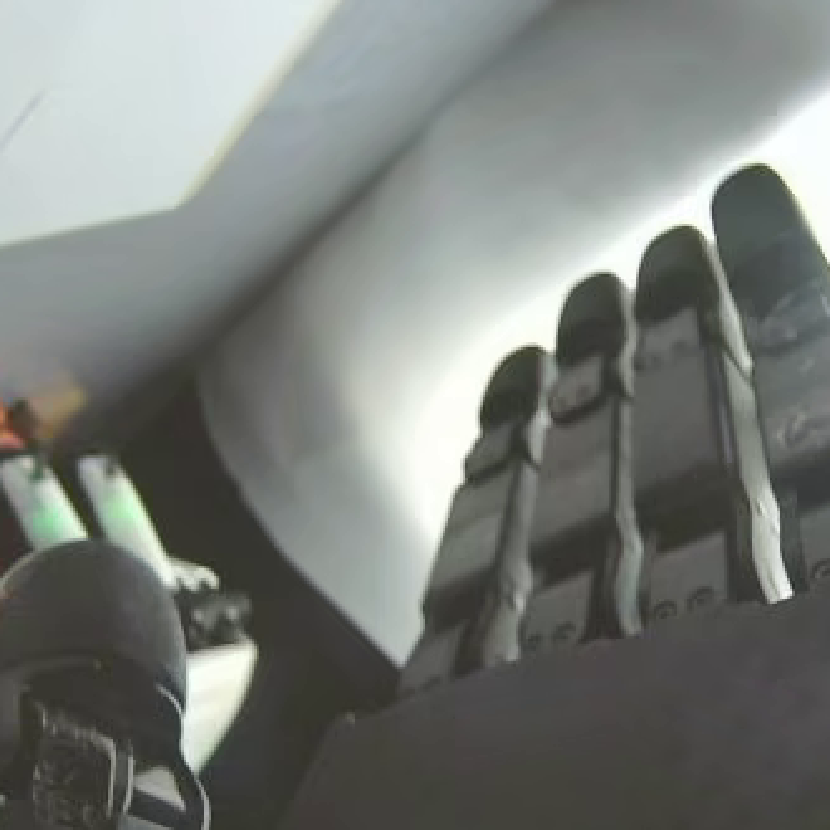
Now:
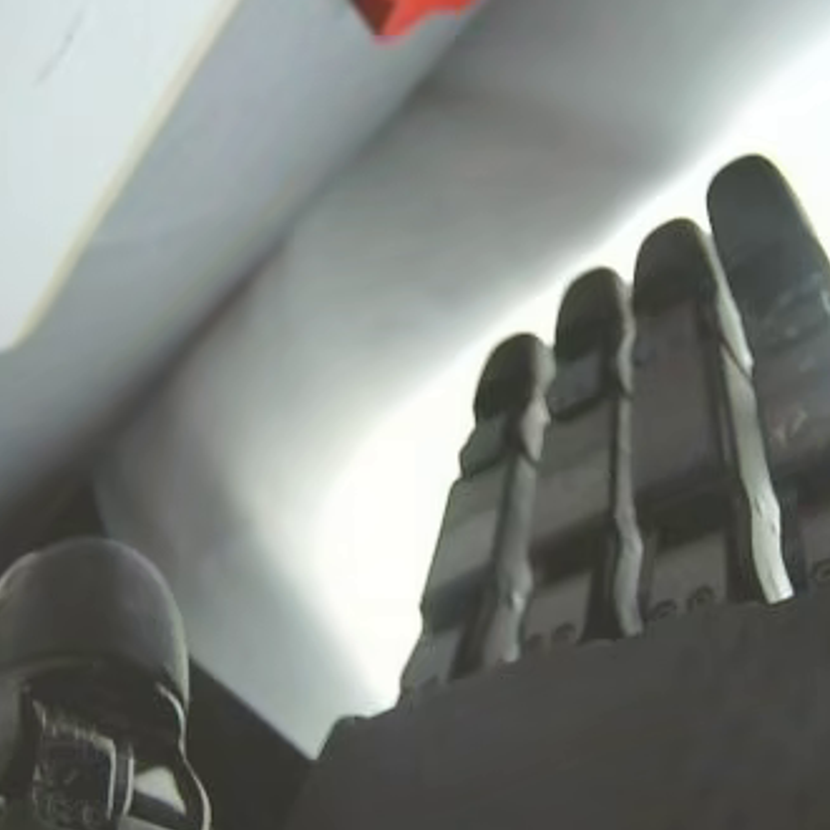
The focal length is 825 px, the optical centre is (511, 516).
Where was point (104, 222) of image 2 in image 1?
[285, 77]
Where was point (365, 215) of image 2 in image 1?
[510, 107]
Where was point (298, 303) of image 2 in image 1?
[429, 199]
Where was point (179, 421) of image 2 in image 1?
[293, 319]
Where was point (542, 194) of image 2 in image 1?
[700, 91]
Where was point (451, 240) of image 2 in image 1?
[597, 136]
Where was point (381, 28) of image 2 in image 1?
out of view
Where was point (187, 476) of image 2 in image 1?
[295, 377]
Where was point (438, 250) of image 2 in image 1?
[583, 147]
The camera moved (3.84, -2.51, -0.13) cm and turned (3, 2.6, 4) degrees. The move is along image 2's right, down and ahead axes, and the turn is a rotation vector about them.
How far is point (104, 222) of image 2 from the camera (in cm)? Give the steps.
In image 1: (285, 77)
Lens distortion: small
Without the rotation = (285, 77) rotated by (-3, -2.6, -4) degrees = (222, 143)
Disparity in x = 222 - 104 = 118 px
Pixels from centre = 222 - 511 = -289 px
Depth = (focal length · move right - pixels from centre · move ahead) / disparity = (825 · 3.84 - (-289) · (-0.13)) / 118 = (3168 - 37.57) / 118 = 3130.43 / 118 = 26.5 cm
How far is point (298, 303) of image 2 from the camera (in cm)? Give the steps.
In image 1: (429, 199)
Lens distortion: small
Without the rotation = (429, 199) rotated by (-3, -2.6, -4) degrees = (373, 254)
Disparity in x = 373 - 298 = 75 px
Pixels from centre = 373 - 511 = -138 px
Depth = (focal length · move right - pixels from centre · move ahead) / disparity = (825 · 3.84 - (-138) · (-0.13)) / 75 = (3168 - 17.94) / 75 = 3150.06 / 75 = 42.0 cm
